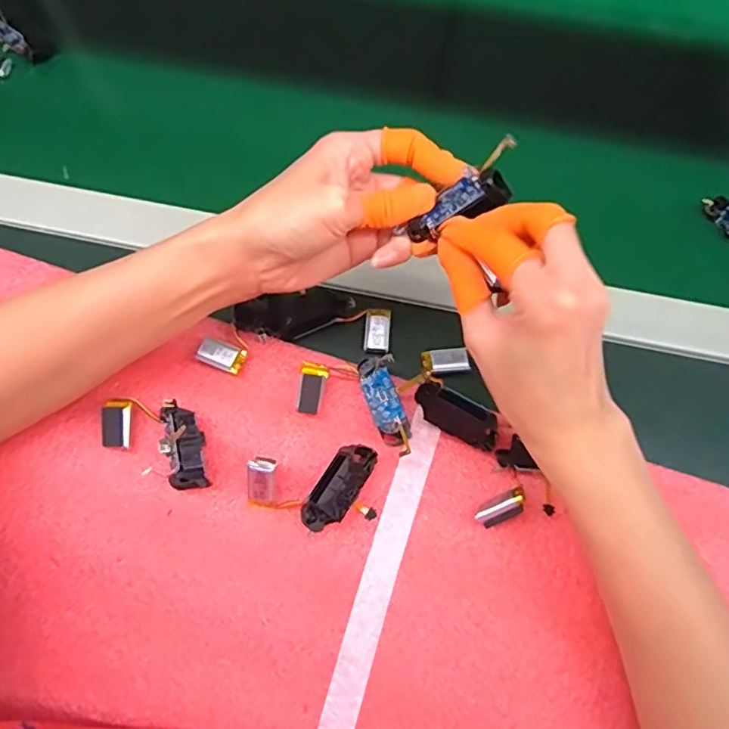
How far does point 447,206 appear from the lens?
0.955 ft

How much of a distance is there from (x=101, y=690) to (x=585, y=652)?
0.885ft

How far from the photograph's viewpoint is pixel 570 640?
1.056 feet

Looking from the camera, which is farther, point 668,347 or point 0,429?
point 668,347

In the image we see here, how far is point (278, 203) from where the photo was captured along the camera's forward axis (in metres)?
0.282

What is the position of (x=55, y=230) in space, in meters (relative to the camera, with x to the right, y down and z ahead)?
(-0.237, -0.103, 0.432)

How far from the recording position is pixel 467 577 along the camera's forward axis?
1.085ft

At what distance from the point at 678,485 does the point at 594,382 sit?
13.8cm

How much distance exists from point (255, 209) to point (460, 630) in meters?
0.257

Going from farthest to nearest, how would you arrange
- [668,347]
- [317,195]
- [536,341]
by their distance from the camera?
[668,347], [317,195], [536,341]

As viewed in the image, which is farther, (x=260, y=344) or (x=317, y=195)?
(x=260, y=344)

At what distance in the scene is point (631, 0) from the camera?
54.0 centimetres

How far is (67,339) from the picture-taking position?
11.85 inches

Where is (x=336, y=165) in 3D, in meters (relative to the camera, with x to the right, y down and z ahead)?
(-0.015, -0.102, 0.290)

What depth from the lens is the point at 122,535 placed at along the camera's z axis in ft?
1.101

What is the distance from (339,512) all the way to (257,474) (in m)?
0.053

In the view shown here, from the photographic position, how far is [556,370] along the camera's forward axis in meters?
0.253

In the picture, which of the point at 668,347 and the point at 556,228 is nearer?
the point at 556,228

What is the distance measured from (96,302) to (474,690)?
294 mm

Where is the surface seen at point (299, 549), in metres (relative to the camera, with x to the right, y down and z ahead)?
(-0.039, 0.110, 0.335)

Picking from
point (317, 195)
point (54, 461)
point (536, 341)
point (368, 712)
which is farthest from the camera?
point (54, 461)

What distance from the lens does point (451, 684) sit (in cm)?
31.3

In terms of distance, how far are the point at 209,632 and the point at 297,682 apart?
0.057 metres
